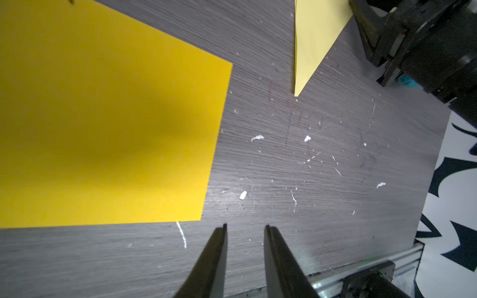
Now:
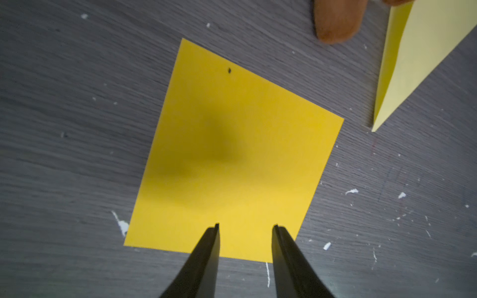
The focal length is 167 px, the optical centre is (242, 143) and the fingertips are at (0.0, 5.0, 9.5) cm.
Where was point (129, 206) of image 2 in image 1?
out of view
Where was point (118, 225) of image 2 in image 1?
out of view
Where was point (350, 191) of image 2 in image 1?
[255, 138]
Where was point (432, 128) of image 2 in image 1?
[321, 74]
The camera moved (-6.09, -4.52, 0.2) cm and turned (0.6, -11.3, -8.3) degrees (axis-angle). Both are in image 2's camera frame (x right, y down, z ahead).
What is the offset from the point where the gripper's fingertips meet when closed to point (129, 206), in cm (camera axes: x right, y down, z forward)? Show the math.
In image 1: out of view, so can't triangulate
Depth by eye ≈ 11.8 cm
Right of the camera ≈ -8.1 cm
Down from the camera ≈ 4.2 cm
Offset = (right, down, depth) - fingertips = (-8.1, 4.2, 11.8) - (0.0, 5.0, 9.5) = (-8.1, -0.8, 2.3) cm
Would closing now pinch that exact spot? no
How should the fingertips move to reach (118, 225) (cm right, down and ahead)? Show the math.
In image 1: out of view, so can't triangulate
Depth by eye ≈ 11.9 cm
Right of the camera ≈ -8.9 cm
Down from the camera ≈ 5.5 cm
Offset = (right, down, depth) - fingertips = (-8.9, 5.5, 11.9) - (0.0, 5.0, 9.5) = (-8.9, 0.5, 2.4) cm
Would closing now pinch that exact spot? no
